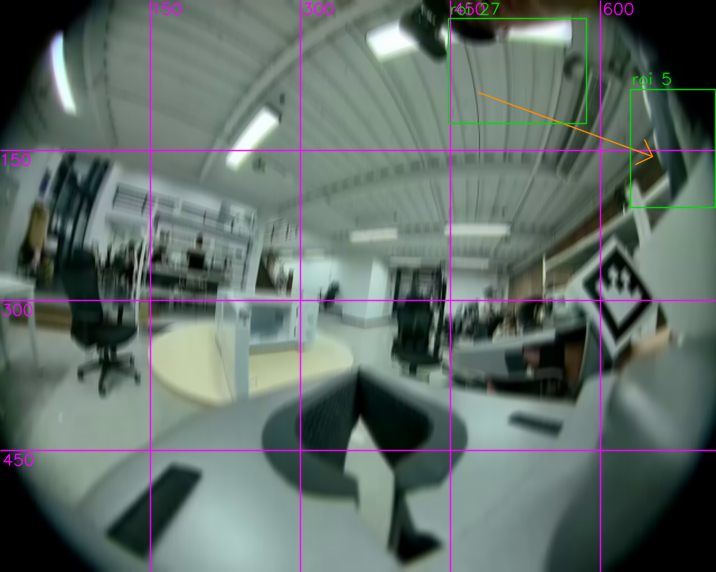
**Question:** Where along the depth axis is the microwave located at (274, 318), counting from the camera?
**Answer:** It's roughly 3.0 feet from the lens.

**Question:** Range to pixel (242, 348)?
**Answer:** Approximately 1.0 feet.

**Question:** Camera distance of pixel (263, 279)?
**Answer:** Approximately 17.3 feet.

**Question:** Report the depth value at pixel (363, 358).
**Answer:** 9.3 feet from the camera.

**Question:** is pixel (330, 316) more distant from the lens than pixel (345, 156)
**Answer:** yes

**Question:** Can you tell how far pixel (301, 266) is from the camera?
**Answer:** Roughly 18.9 feet.

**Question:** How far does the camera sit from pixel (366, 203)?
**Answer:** About 10.6 feet.

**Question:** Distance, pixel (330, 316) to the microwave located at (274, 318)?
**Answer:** They're about 15.2 feet apart.

